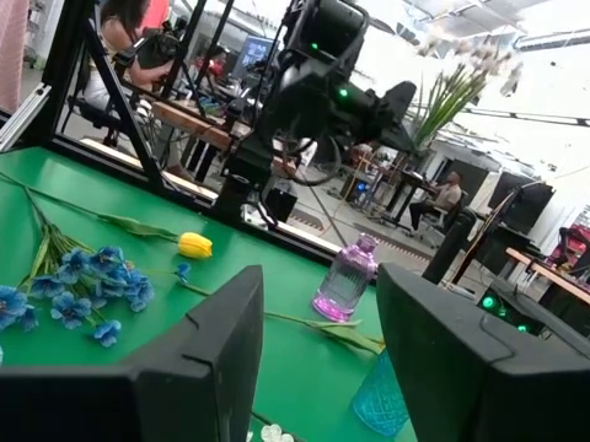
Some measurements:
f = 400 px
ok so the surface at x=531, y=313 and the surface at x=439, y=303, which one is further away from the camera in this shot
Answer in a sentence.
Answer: The surface at x=531, y=313 sits farther back.
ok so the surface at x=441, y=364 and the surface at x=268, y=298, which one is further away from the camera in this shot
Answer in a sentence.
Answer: The surface at x=268, y=298 sits farther back.
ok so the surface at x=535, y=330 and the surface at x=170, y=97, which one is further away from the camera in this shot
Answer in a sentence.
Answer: The surface at x=535, y=330 sits farther back.
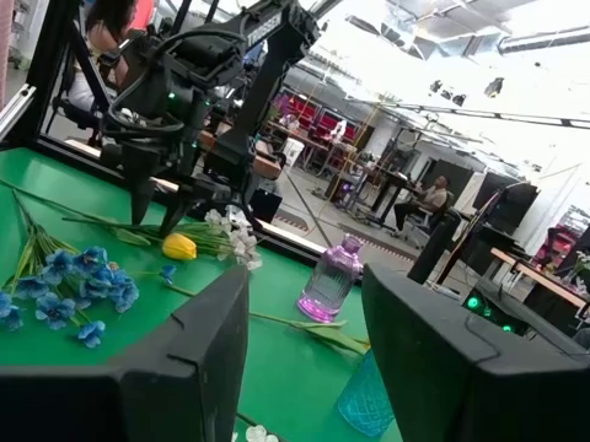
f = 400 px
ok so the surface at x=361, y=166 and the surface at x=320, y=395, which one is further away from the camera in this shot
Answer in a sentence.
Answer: The surface at x=361, y=166 sits farther back.
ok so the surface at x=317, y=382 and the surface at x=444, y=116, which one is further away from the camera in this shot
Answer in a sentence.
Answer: The surface at x=444, y=116 sits farther back.
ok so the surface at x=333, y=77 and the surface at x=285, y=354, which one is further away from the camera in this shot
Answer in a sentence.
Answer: The surface at x=333, y=77 sits farther back.
